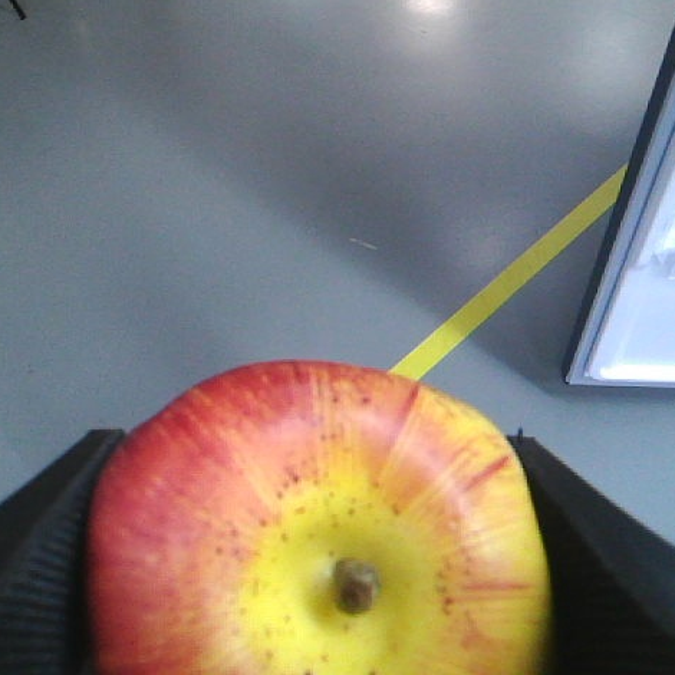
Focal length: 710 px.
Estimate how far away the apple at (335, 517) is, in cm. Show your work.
True size: about 6.0 cm
Edges: (91, 517), (534, 517)
Size in the image = 534 - 91 = 443 px
Distance from the camera = focal length * true size / size in the image = 710 * 6.0 / 443 = 9.6 cm
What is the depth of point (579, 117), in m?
1.83
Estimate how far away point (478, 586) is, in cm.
9.2
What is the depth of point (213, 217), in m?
1.68
